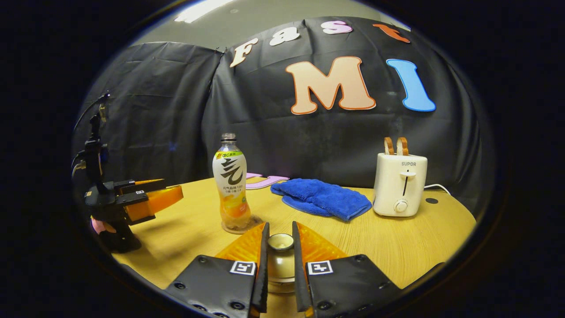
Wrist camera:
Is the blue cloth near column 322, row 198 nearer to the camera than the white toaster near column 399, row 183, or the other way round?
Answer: Pretty sure it's the white toaster.
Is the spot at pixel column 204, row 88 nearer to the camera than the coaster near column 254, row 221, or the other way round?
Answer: Pretty sure it's the coaster near column 254, row 221.
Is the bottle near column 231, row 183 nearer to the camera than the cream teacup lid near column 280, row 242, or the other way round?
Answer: Pretty sure it's the cream teacup lid.
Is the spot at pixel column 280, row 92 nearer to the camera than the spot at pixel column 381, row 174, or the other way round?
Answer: Pretty sure it's the spot at pixel column 381, row 174.
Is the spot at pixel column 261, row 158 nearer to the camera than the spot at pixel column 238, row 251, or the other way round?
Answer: Pretty sure it's the spot at pixel column 238, row 251.
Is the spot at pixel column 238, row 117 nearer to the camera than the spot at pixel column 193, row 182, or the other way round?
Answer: Pretty sure it's the spot at pixel column 193, row 182.
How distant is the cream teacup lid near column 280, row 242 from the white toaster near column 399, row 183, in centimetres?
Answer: Estimated: 32.1 cm.
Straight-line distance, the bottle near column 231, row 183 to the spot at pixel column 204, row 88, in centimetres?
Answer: I'd say 122.5 cm.
